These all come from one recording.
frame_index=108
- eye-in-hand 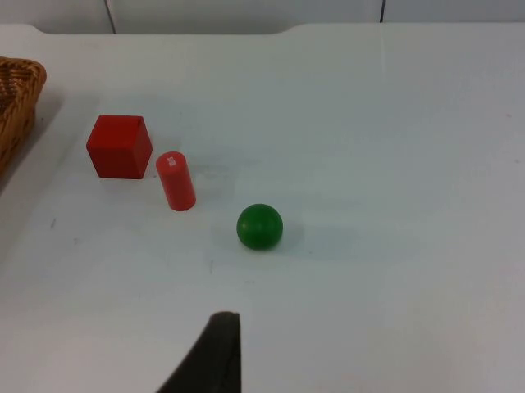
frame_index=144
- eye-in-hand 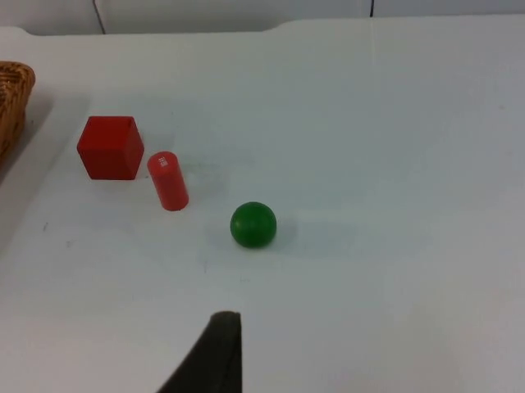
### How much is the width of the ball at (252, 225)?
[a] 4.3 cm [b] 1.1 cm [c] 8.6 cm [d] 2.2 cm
a

